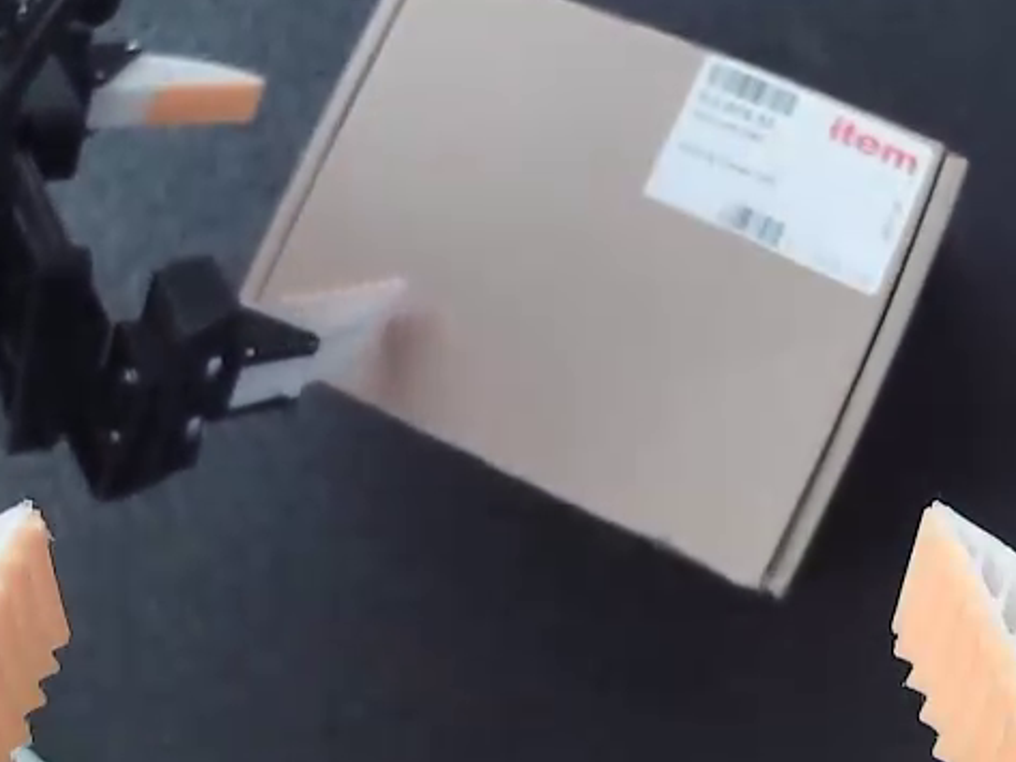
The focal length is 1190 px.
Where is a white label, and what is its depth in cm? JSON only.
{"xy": [767, 157], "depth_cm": 29.7}
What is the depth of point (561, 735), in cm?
38.2
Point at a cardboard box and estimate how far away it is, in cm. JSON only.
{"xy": [662, 250], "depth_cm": 30.1}
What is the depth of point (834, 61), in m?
0.39
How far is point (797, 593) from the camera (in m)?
0.37
